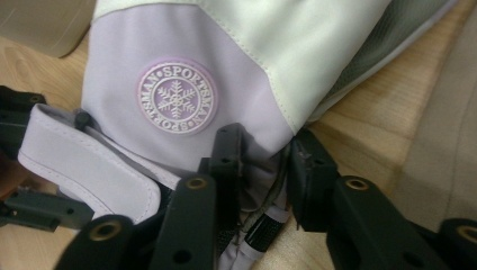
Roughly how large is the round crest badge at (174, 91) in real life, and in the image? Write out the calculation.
True span ~ 2.9 cm
Endpoints: (151, 68), (206, 124)
Span in the image = sqrt((206 - 151)**2 + (124 - 68)**2) = 78 px
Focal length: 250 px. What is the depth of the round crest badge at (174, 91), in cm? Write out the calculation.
Distance = focal length * true span / span in the image = 250 * 2.9 / 78 = 9.3 cm
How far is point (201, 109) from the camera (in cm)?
9.4
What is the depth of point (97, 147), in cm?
9.7
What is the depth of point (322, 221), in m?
0.078
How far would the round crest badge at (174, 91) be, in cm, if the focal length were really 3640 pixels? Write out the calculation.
Distance = focal length * true span / span in the image = 3640 * 2.9 / 78 = 135.3 cm
